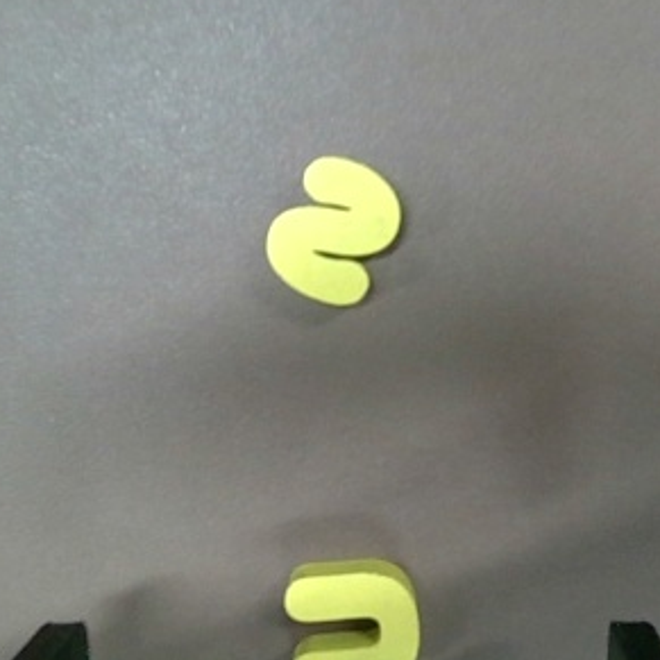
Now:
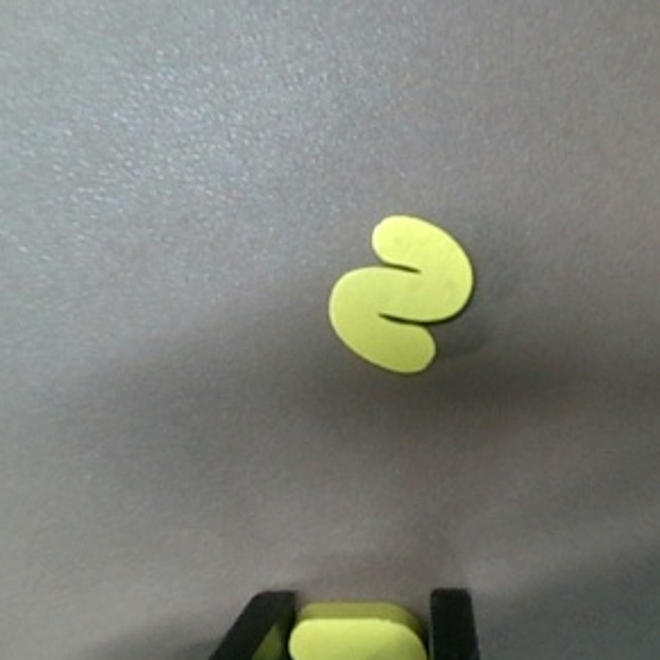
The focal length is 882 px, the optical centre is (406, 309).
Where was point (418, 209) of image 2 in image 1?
[348, 151]
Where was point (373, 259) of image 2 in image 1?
[305, 199]
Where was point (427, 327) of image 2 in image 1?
[360, 261]
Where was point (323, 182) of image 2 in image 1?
[257, 130]
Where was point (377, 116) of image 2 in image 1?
[305, 65]
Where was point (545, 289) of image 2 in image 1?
[473, 221]
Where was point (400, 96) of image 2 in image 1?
[325, 44]
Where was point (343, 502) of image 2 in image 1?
[293, 432]
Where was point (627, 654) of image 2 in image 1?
[568, 562]
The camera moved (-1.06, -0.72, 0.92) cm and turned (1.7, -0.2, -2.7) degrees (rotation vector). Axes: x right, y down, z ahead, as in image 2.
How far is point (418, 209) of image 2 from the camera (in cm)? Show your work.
Same point in image 1: (348, 151)
Lens distortion: small
Corrected for the turn = (348, 151) rotated by (-1.7, 0.2, 2.7) degrees = (358, 175)
Shift in x = 358 - 418 = -60 px
Pixels from centre = 358 - 406 = -48 px
Depth = (focal length * move right - pixels from centre * move ahead) / shift = (882 * (-1.06) - (-48) * 0.92) / (-60) = (-934.92 - (-44.16)) / (-60) = -890.76 / (-60) = 14.8 cm
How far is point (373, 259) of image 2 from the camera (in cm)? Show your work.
Same point in image 1: (305, 199)
Lens distortion: small
Corrected for the turn = (305, 199) rotated by (-1.7, 0.2, 2.7) degrees = (313, 221)
Shift in x = 313 - 373 = -60 px
Pixels from centre = 313 - 406 = -93 px
Depth = (focal length * move right - pixels from centre * move ahead) / shift = (882 * (-1.06) - (-93) * 0.92) / (-60) = (-934.92 - (-85.56)) / (-60) = -849.36 / (-60) = 14.2 cm
